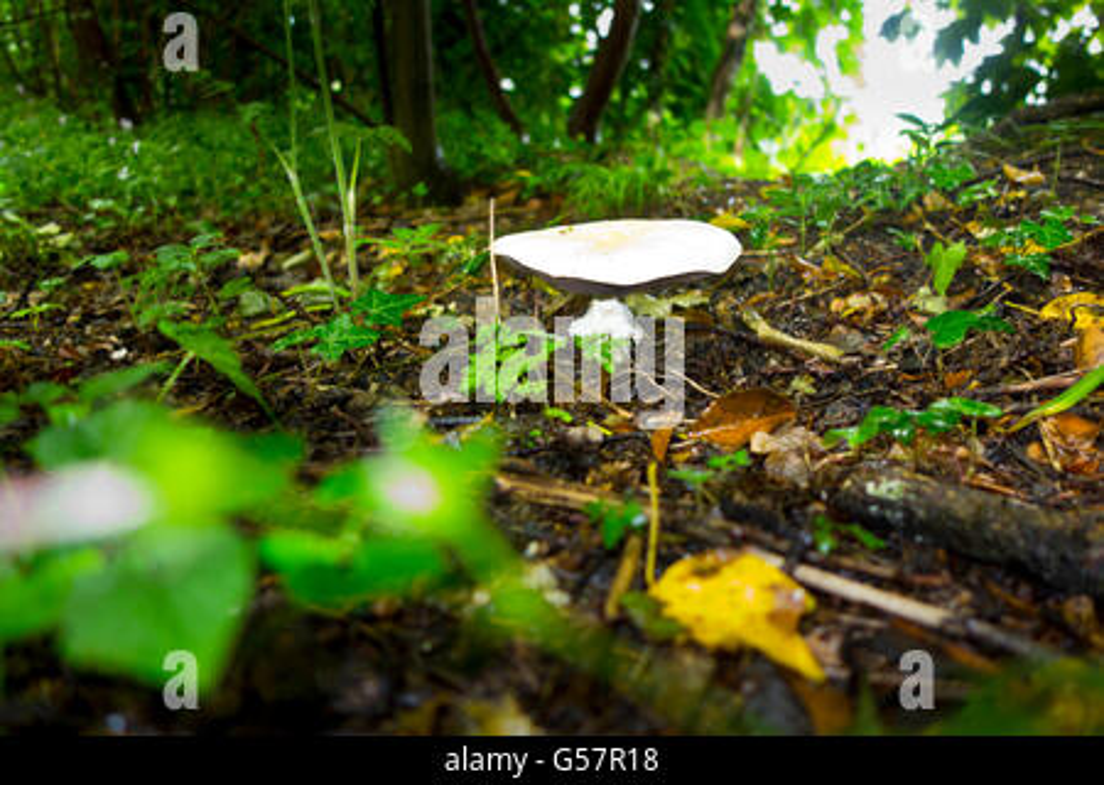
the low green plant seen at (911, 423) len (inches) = 2.2
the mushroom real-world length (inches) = 4.0
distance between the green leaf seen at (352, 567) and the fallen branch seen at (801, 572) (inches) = 4.9
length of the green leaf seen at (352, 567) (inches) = 1.7
